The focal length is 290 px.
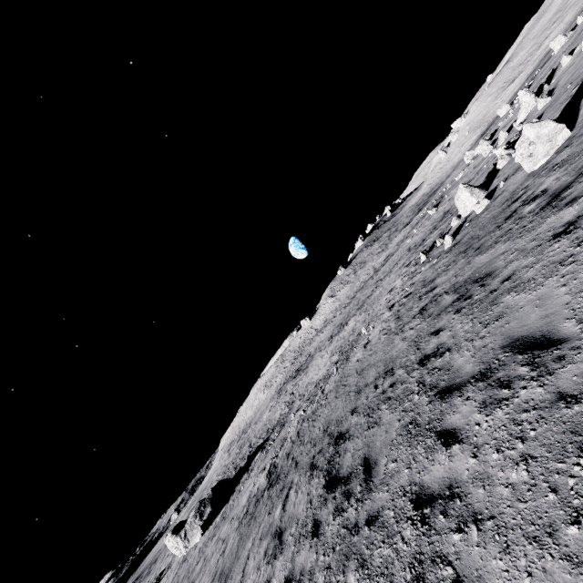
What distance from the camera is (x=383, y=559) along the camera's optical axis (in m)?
4.15

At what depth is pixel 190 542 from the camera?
2586 cm

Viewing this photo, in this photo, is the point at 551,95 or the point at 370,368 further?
the point at 551,95

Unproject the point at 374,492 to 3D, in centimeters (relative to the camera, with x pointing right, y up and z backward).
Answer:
(158, -382, -554)

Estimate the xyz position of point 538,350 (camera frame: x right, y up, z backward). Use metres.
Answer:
(3.62, -0.86, -4.26)

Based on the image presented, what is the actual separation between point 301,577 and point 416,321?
8.22m

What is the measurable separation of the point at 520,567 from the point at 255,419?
224ft

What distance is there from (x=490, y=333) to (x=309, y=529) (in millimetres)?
6092

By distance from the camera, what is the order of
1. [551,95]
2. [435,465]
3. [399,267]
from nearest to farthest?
[435,465], [551,95], [399,267]

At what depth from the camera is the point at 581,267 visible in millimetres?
4652

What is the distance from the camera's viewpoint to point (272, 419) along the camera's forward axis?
37.7m

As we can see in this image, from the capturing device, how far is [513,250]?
7.44m

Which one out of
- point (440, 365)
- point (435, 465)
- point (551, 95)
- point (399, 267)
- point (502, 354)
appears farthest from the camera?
point (399, 267)

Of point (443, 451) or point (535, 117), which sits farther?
point (535, 117)

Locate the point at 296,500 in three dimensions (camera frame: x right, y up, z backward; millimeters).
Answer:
(158, -6572, -9164)

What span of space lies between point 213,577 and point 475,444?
43.7ft

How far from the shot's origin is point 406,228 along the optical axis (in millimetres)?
57000

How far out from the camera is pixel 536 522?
2750 mm

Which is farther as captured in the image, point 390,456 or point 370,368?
point 370,368

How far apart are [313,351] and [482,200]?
43.7 m

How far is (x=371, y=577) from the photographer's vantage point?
13.5 ft

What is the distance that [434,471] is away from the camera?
14.7ft

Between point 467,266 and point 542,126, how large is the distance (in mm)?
5799
